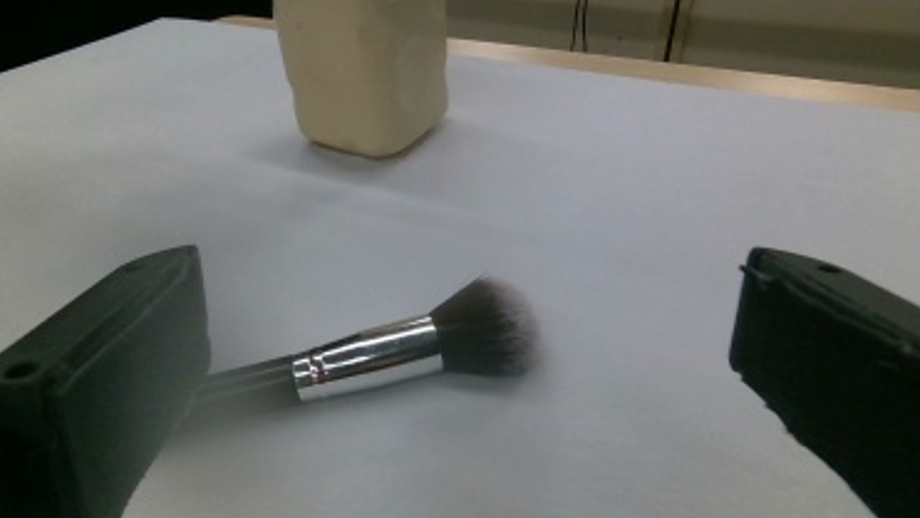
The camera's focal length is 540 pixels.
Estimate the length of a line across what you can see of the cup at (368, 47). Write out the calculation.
Physical size ~ 9.6 cm
Endpoints: (280, 53), (444, 43)
Apparent size = sqrt((444 - 280)**2 + (53 - 43)**2) = 164 px
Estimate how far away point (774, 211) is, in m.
0.260
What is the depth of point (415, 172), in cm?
31.4
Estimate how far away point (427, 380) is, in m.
0.195
